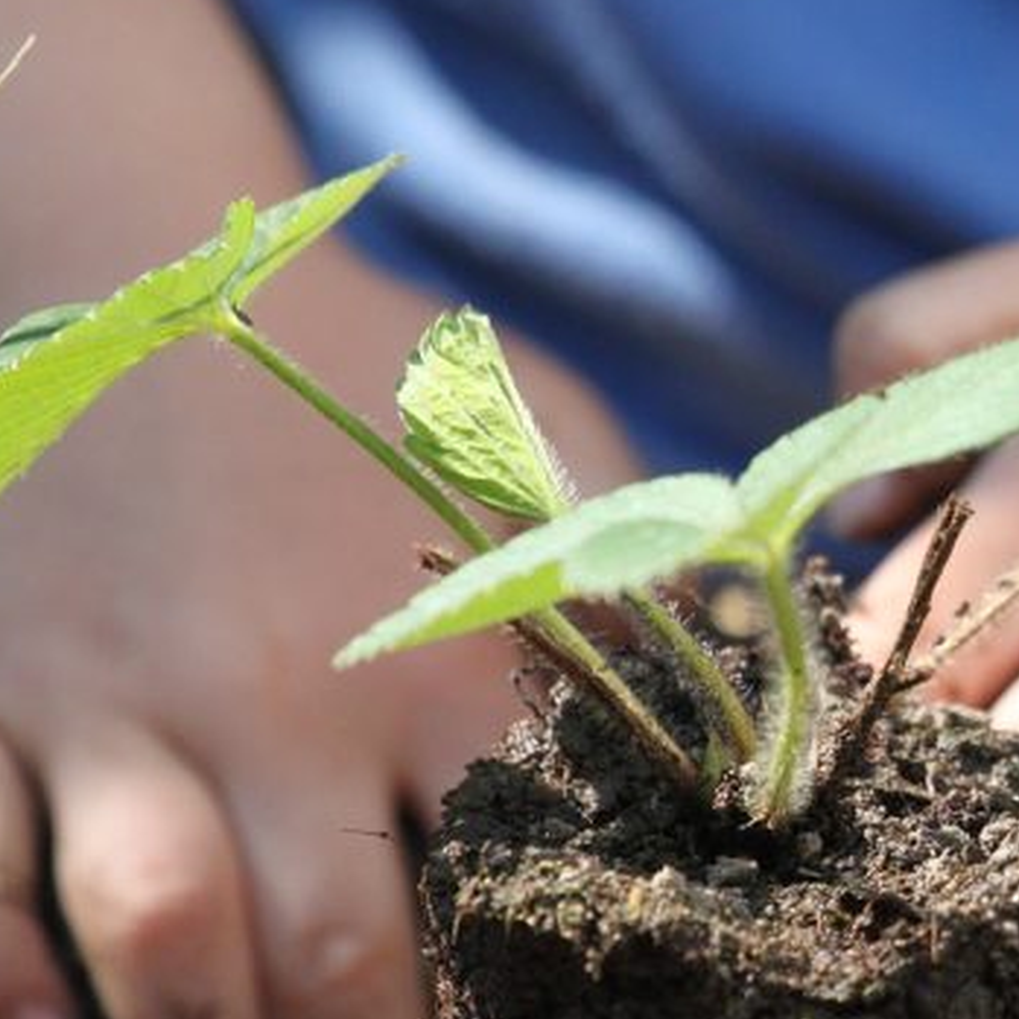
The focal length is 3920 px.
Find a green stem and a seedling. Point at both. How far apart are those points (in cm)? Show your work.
Green stem: pixel (465, 535), depth: about 33.6 cm
Seedling: pixel (524, 483), depth: about 34.4 cm
Offset across the image: about 0.6 cm
Depth offset = 34.4 - 33.6 = 0.8 cm
Distance = sqrt(offset across the image^2 + depth offset^2) = sqrt(0.6^2 + 0.8^2) = 1.0 cm
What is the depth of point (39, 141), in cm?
51.2
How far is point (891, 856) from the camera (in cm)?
34.2
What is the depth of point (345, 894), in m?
0.450
